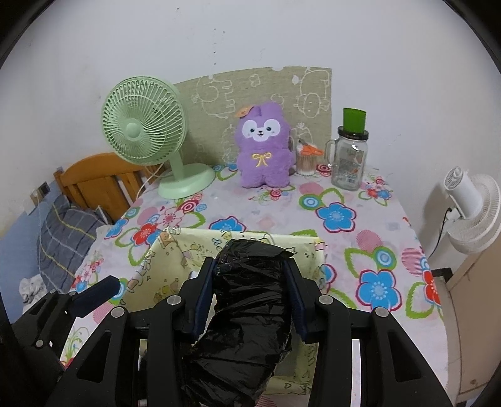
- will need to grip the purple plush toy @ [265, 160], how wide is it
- That'd be about 11.8 cm.
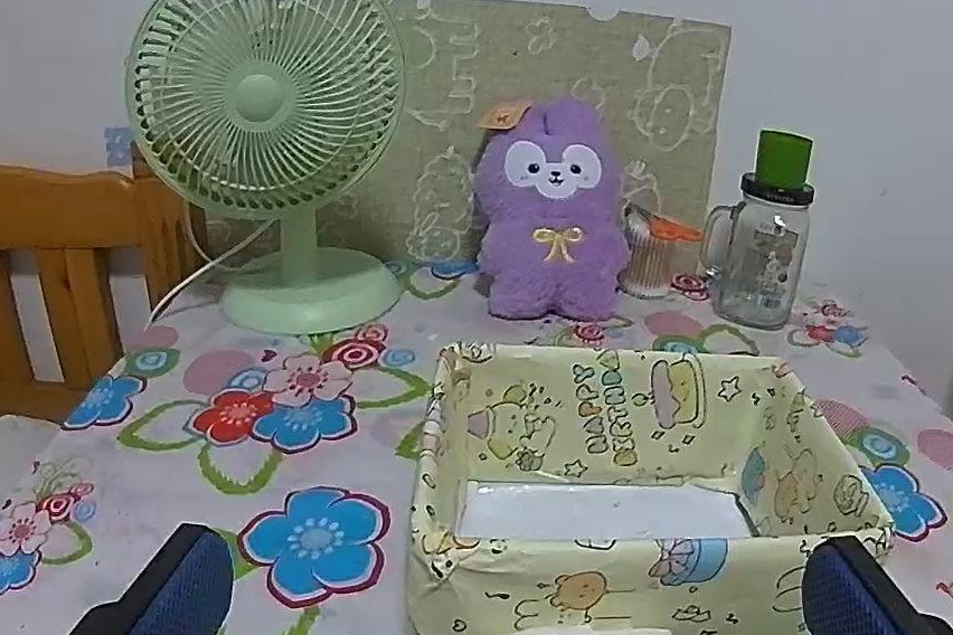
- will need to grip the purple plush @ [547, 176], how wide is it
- That'd be about 12.7 cm.
